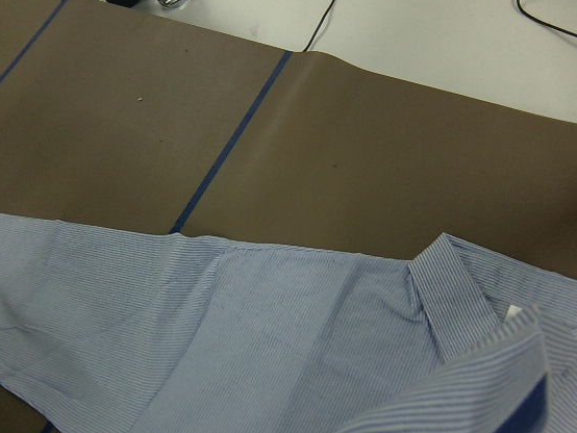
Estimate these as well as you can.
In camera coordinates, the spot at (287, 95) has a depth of 53 centimeters.
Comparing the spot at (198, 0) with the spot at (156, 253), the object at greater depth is the spot at (198, 0).
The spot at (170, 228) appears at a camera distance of 50 centimeters.
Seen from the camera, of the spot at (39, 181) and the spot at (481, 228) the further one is the spot at (39, 181).
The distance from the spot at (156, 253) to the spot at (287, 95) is 22 centimeters.
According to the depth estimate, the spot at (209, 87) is 57 centimeters from the camera.
